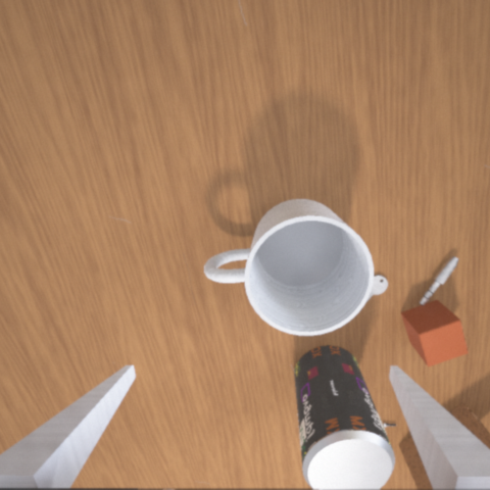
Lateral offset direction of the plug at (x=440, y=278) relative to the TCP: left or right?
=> right
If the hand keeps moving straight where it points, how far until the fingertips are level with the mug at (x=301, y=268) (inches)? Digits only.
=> 6.6
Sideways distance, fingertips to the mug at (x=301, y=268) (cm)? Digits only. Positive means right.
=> 2.5
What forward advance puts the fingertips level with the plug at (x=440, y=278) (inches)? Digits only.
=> 6.6
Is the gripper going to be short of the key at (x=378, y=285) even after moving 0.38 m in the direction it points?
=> no
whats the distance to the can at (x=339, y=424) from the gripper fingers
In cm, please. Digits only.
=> 14.4
